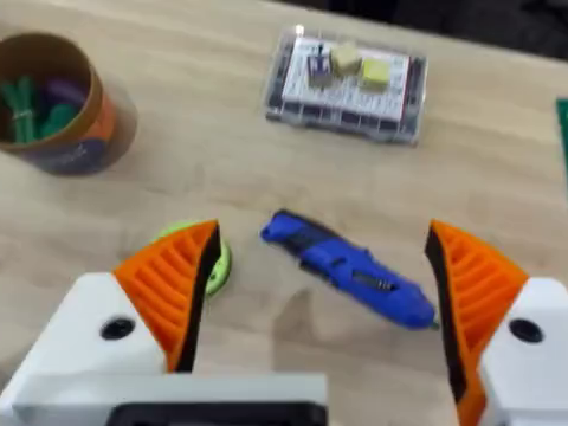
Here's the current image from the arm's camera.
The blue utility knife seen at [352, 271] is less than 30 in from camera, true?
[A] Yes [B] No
A
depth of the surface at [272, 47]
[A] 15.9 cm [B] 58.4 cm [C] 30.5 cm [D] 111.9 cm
B
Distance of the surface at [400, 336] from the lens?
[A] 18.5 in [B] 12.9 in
A
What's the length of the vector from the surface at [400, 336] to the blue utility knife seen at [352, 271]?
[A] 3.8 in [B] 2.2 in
A
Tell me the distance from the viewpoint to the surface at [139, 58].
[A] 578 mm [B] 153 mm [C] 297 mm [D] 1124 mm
A
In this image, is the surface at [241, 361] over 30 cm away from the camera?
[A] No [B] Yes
B
